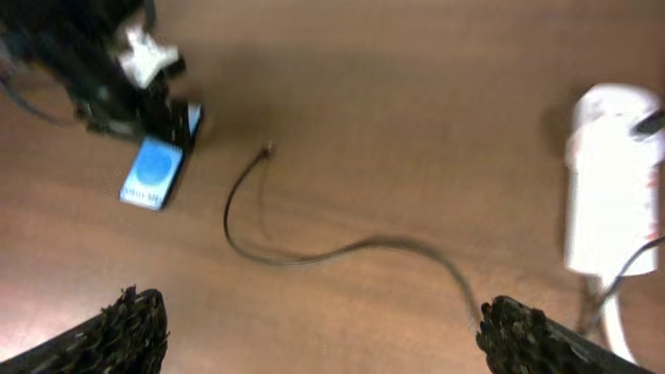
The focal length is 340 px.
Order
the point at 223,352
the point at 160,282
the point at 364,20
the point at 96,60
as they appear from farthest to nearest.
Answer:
the point at 364,20 > the point at 160,282 > the point at 223,352 > the point at 96,60

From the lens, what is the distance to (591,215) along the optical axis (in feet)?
1.094

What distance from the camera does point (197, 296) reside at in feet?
1.326

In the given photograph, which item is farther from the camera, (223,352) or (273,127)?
(273,127)

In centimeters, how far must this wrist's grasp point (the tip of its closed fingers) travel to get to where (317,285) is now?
30.0

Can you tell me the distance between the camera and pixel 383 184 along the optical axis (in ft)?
1.350

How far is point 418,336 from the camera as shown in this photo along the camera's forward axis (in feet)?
1.144

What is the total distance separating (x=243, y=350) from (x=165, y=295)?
0.401 feet

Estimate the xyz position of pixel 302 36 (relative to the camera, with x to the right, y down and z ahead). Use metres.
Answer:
(-0.041, -0.228, 0.514)

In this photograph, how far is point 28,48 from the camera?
0.952 ft

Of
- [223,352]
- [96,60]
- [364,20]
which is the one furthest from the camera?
[364,20]

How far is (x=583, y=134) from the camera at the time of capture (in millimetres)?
339

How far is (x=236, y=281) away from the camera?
40.2 cm

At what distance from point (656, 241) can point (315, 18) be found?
0.500m

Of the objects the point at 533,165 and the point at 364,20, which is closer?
the point at 533,165

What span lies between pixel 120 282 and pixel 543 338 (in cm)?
48.5

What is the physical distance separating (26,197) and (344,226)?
1.586 ft

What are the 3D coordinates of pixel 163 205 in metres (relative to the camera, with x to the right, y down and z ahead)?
(-0.225, 0.026, 0.455)

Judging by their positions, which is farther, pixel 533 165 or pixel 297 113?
pixel 297 113

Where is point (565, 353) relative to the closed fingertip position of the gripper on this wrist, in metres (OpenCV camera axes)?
(0.046, -0.002, -0.030)

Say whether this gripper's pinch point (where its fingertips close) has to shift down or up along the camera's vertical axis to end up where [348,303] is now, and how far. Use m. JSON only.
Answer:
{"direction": "down", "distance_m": 0.095}

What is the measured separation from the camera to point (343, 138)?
442mm

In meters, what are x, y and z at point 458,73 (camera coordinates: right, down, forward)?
(0.171, -0.149, 0.445)

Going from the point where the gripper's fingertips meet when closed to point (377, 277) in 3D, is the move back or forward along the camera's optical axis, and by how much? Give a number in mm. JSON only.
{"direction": "forward", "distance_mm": 281}

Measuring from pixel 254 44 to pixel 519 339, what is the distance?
541 mm

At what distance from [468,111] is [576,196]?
0.503 feet

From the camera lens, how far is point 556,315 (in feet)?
1.092
